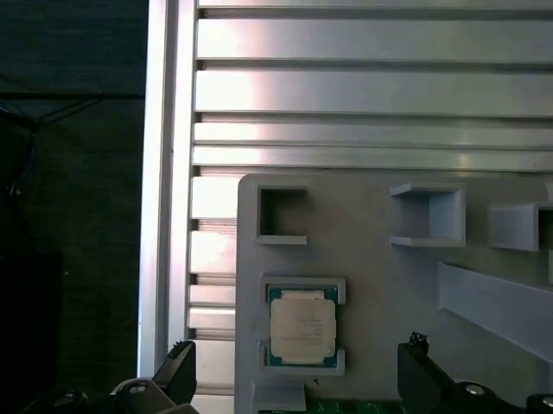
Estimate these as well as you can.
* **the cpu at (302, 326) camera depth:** 0.224 m.
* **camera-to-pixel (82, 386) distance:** 1.096 m.
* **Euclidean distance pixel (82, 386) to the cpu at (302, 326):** 1.190 m.
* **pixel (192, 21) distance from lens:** 0.254 m.
